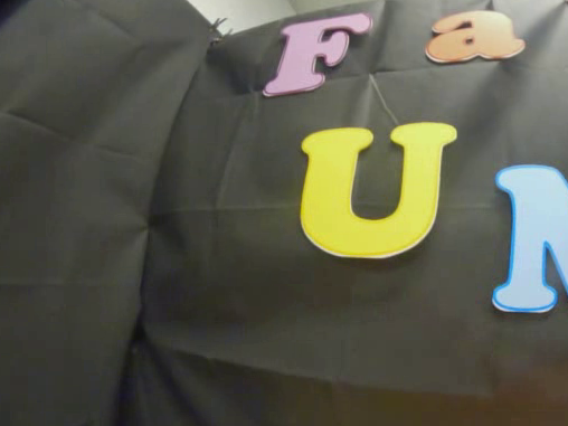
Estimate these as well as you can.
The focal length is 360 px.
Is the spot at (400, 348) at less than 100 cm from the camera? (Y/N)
Y
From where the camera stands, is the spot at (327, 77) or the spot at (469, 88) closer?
spot at (469, 88)
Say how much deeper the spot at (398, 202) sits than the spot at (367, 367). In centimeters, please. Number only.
11.6
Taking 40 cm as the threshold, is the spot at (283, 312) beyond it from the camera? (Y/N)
Y
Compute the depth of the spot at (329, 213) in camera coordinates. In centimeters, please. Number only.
83.1
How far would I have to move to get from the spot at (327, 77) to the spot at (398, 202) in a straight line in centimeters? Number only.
54.3
